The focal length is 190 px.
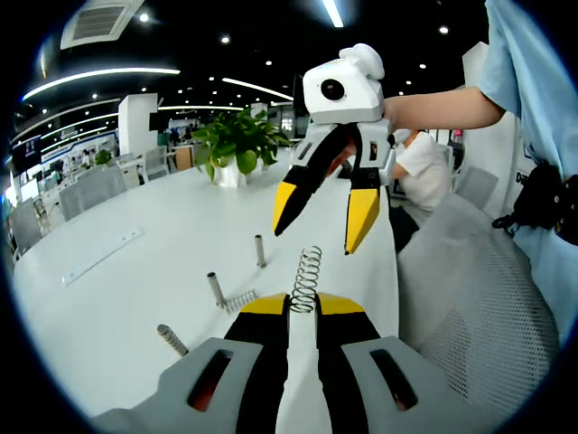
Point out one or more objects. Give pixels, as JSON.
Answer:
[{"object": "spring", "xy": [304, 275]}]

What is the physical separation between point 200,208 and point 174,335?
447 mm

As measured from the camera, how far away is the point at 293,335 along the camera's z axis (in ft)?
0.626

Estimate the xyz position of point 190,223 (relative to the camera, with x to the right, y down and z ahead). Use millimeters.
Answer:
(-273, 32, 437)

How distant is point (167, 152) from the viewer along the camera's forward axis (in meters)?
2.943

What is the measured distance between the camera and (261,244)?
29.1 cm

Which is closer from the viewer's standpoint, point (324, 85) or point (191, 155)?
point (324, 85)

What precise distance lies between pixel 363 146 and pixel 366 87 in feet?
0.182

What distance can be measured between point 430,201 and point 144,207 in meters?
1.260

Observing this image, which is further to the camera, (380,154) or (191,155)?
(191,155)

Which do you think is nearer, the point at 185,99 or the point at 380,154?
the point at 380,154

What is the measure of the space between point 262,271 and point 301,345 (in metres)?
0.144

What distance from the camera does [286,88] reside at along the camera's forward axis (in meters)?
5.250

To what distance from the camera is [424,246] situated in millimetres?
262

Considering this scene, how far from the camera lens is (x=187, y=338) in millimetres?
167

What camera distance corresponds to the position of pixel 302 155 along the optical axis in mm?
189

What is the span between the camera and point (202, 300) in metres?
0.229

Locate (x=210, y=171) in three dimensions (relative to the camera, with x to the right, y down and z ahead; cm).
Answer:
(-33.2, -15.5, 67.8)
